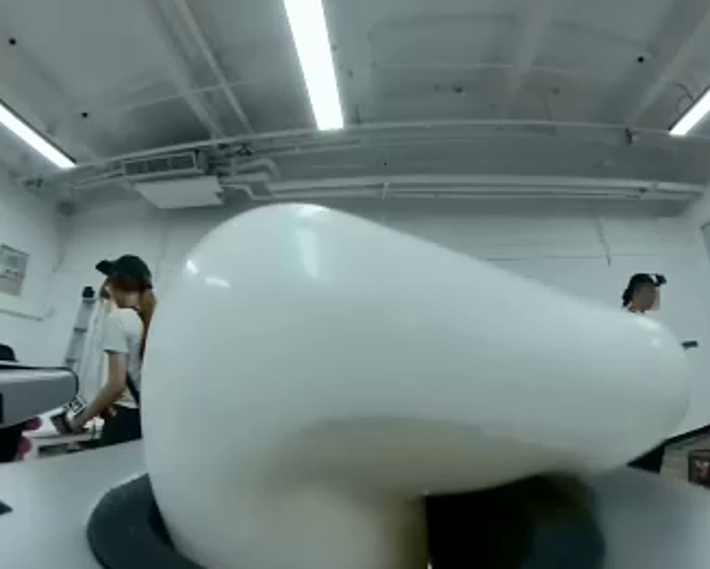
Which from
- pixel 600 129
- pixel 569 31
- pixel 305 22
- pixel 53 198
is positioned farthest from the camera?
pixel 53 198

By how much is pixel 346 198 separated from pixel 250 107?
1331 millimetres

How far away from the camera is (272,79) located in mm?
2530

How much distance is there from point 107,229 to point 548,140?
5.296 meters

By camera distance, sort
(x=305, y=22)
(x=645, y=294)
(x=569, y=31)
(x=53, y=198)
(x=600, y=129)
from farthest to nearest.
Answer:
1. (x=53, y=198)
2. (x=600, y=129)
3. (x=569, y=31)
4. (x=645, y=294)
5. (x=305, y=22)

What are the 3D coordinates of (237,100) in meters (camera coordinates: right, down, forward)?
(-1.048, -1.621, 2.562)

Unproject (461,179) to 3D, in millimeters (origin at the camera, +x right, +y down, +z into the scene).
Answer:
(941, -914, 2723)

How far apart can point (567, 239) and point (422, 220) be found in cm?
160.0

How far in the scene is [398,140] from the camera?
9.335ft

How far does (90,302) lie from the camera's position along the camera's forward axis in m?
3.071

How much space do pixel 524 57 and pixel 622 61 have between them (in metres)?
1.208

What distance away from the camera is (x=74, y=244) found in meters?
3.357

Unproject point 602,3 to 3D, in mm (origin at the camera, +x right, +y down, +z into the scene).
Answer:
(2050, -2230, 1746)

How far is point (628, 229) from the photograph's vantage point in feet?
10.274

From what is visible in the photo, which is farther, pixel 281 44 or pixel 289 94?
pixel 289 94

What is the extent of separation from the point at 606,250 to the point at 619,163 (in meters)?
1.071

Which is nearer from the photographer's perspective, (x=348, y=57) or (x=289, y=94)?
(x=348, y=57)

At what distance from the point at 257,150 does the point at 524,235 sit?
2.822 m

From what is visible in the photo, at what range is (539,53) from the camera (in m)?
2.348

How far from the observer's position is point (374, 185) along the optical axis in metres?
2.823

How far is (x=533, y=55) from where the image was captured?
85.11 inches

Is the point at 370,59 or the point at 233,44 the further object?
the point at 370,59

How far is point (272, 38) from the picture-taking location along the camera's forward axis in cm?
212.6
